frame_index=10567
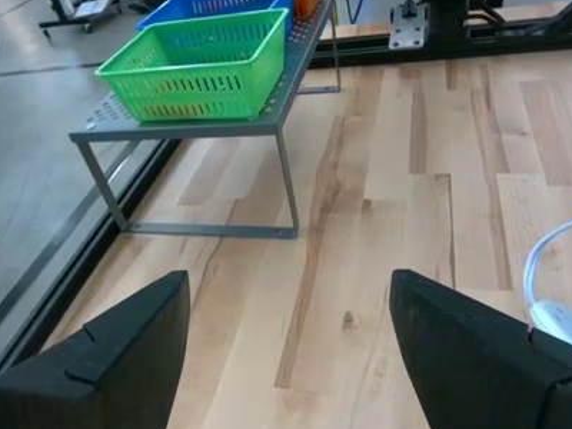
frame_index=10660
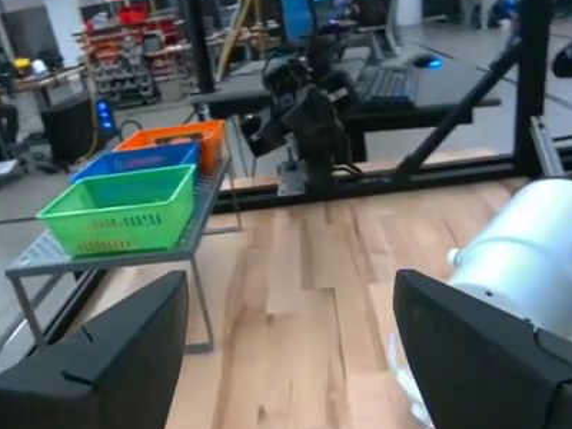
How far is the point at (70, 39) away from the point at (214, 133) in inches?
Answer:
approximately 190.0 inches
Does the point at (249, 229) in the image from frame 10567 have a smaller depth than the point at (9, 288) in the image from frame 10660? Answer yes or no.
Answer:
yes
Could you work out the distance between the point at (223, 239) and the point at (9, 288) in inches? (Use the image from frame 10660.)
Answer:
approximately 86.2 inches
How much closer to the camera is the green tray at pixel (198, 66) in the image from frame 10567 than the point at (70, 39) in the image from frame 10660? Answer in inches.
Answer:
168.9 inches
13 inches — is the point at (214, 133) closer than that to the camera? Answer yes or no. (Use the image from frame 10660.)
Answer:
no
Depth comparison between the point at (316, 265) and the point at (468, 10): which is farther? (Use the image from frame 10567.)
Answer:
the point at (468, 10)
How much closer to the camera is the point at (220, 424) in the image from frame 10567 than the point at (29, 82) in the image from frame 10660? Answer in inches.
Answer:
149.7 inches
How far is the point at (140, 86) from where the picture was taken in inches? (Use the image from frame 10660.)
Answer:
approximately 191.1 inches
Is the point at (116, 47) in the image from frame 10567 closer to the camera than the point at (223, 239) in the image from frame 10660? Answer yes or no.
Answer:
no
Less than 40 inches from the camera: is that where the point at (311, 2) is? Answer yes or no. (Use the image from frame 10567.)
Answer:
yes
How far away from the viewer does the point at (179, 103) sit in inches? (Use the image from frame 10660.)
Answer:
approximately 187.6 inches
